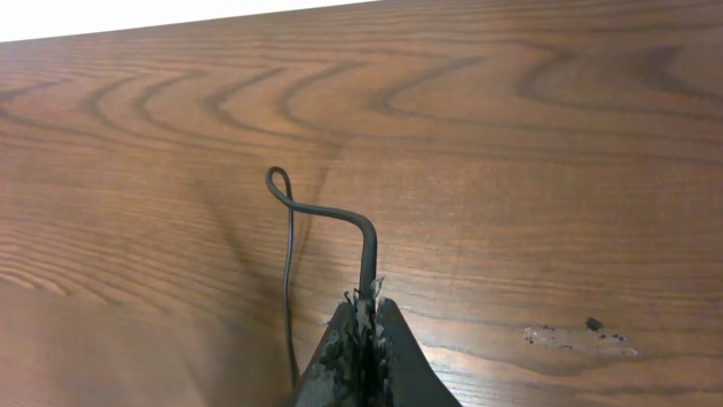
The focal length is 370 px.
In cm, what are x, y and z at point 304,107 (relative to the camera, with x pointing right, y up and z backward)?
(-6.1, 10.2, -39.2)

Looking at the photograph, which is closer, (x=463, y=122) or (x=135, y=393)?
(x=463, y=122)

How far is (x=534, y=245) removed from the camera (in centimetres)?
31.9

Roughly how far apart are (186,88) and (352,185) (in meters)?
0.24

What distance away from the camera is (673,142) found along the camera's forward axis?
0.959 ft

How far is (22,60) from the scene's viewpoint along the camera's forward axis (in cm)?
53.4

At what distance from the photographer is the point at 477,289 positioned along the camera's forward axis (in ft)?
1.08

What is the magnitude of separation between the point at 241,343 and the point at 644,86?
447mm

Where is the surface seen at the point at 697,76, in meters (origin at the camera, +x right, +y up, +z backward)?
(0.264, 0.100, -0.290)

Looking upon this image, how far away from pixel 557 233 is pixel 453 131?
12.6cm

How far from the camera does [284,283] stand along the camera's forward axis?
384mm

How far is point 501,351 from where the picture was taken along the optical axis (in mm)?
321

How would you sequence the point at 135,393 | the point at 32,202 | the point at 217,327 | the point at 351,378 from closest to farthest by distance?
the point at 351,378, the point at 217,327, the point at 135,393, the point at 32,202

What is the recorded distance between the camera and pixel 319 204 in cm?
38.1

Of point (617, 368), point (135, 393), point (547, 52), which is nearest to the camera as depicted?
point (617, 368)

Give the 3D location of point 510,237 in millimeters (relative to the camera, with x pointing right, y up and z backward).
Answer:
(130, -30, -325)

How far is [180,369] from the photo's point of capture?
16.57 inches

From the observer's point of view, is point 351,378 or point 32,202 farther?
point 32,202

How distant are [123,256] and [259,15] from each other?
333mm

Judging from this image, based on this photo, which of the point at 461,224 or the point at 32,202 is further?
the point at 32,202

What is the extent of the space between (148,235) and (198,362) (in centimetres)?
16.2

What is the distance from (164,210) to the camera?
44.1 cm

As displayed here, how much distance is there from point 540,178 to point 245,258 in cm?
30.3
